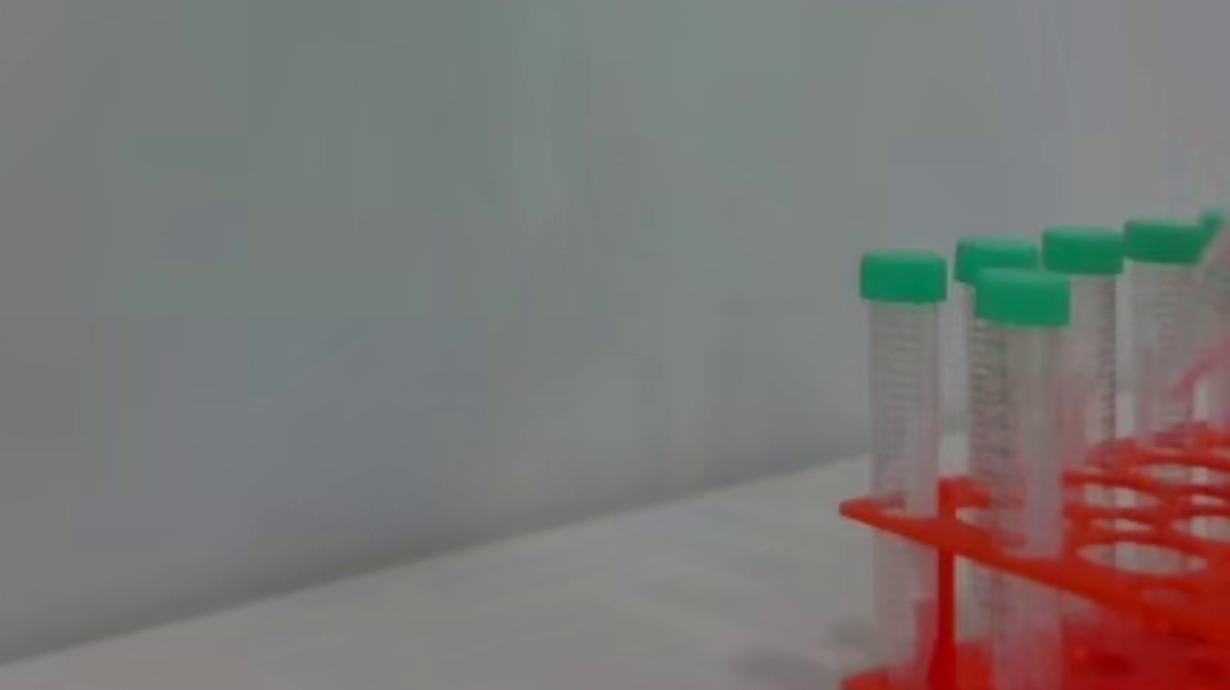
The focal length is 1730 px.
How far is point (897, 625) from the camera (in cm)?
45.0
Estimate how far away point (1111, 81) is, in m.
0.80
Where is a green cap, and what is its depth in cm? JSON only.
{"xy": [897, 275], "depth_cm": 43.5}
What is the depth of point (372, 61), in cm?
58.4
